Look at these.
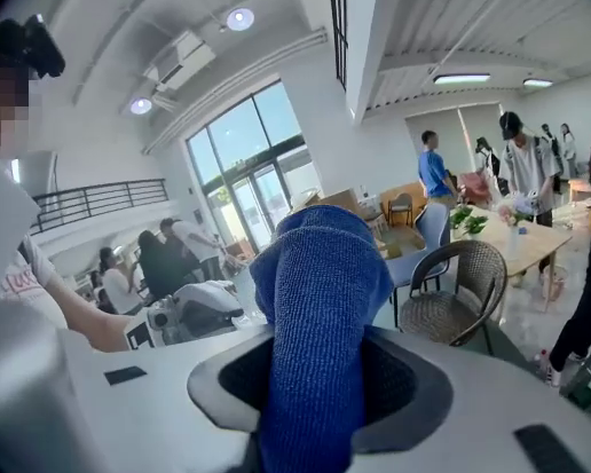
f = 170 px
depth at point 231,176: 478 cm
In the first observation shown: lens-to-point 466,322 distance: 52 cm
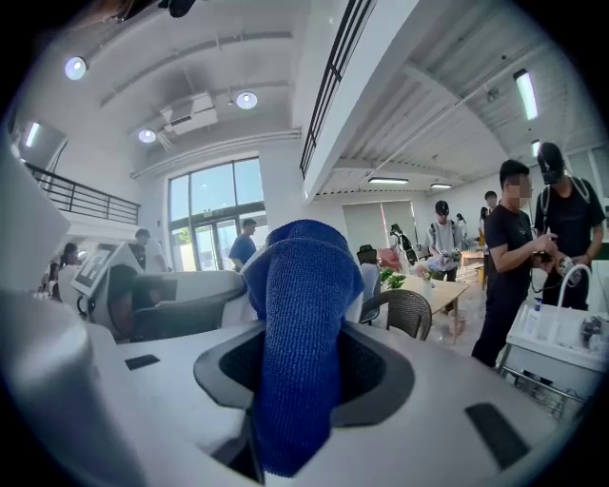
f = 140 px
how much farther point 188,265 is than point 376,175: 82 cm
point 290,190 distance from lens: 421 cm
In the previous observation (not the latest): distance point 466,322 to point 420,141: 436 cm
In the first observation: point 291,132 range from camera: 403 cm
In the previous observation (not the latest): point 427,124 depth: 300 cm
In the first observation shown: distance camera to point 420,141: 316 cm
